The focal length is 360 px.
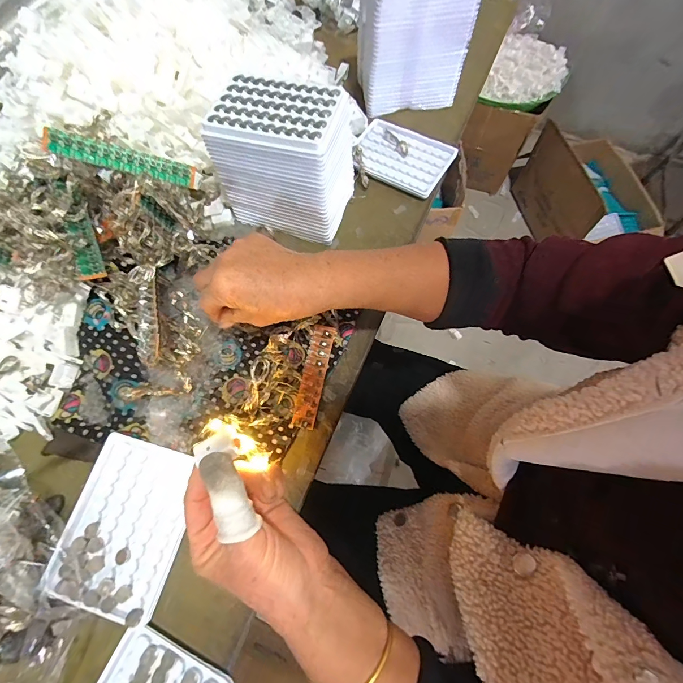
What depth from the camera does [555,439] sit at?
240 millimetres

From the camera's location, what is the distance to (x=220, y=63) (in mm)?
453

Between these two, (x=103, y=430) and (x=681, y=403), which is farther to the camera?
(x=103, y=430)

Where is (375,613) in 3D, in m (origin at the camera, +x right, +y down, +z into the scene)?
(0.025, 0.196, 0.262)

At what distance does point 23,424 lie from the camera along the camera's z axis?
0.35 meters

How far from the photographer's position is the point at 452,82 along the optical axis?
0.51 m

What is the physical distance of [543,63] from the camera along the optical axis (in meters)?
1.11

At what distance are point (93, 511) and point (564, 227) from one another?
1461 mm

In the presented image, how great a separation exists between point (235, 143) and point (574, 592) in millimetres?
442

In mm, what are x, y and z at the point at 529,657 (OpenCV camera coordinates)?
(117, 196, 225)

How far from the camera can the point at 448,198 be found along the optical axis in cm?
116.5

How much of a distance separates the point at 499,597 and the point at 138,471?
30.8cm

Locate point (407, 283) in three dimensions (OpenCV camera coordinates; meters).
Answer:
(0.058, -0.051, 0.318)

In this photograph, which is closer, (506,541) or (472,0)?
(506,541)

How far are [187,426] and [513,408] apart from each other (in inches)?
15.04

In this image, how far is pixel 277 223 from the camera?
17.46 inches

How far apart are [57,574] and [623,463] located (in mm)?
418

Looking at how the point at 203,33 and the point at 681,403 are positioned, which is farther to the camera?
the point at 203,33

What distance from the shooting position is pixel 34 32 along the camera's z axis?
42.7 cm

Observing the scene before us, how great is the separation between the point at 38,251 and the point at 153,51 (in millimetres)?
284

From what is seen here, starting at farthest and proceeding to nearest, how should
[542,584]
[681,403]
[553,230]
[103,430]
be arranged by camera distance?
[553,230] → [103,430] → [542,584] → [681,403]

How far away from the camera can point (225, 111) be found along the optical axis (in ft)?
1.18

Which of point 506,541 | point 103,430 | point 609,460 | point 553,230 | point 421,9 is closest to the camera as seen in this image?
point 609,460
